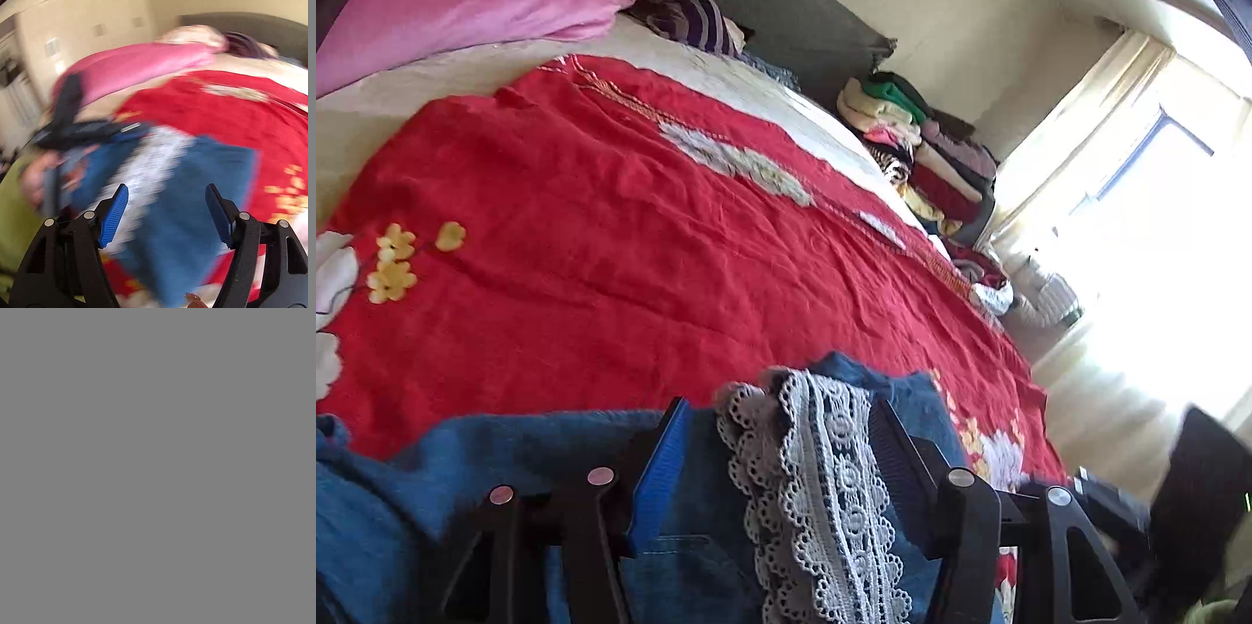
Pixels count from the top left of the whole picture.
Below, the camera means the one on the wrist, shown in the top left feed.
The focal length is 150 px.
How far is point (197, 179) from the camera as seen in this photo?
182 mm

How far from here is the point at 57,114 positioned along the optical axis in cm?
15.2

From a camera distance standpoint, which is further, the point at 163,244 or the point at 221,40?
the point at 221,40

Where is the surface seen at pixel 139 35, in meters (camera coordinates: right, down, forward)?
(-0.316, -2.172, 2.035)

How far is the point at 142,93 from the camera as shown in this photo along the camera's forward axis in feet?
1.420

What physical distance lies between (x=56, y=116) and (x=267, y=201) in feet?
0.968

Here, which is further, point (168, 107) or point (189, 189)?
point (168, 107)

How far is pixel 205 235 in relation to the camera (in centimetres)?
13.8

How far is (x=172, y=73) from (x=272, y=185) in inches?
28.96

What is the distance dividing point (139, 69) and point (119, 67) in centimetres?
10.1

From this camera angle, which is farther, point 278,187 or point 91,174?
point 91,174

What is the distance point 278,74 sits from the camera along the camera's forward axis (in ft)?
1.715

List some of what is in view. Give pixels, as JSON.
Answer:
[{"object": "green sleeve", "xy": [2, 220]}]

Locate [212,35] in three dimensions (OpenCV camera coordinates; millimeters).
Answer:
(517, -1087, 929)

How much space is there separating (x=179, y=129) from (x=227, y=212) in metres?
0.236

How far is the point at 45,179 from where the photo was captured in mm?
164

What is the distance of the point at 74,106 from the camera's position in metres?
0.167

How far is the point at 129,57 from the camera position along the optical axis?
0.644 metres
